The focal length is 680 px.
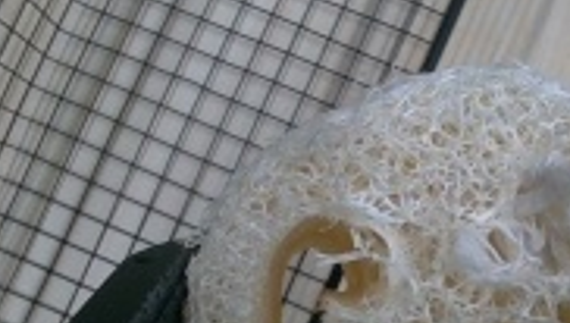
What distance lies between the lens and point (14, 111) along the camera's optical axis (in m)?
0.29

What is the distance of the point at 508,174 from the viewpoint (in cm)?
6.4

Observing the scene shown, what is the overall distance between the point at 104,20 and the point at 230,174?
82 millimetres

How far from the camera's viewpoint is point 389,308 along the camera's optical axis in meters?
0.06

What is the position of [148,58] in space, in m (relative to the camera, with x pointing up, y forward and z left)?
(0.041, 0.288, 0.054)

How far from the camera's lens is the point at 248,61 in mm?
283

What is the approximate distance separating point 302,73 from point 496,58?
0.258 ft

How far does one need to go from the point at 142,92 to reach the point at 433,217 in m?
0.23

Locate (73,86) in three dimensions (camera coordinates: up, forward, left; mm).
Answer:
(29, 289, 84)

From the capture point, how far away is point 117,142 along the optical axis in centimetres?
28.3

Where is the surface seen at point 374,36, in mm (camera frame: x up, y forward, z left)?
(50, 280, -37)

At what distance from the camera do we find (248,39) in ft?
0.94

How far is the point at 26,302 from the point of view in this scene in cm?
27.4

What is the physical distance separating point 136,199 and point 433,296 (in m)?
0.23

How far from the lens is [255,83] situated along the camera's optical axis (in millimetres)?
281

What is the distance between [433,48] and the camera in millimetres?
194
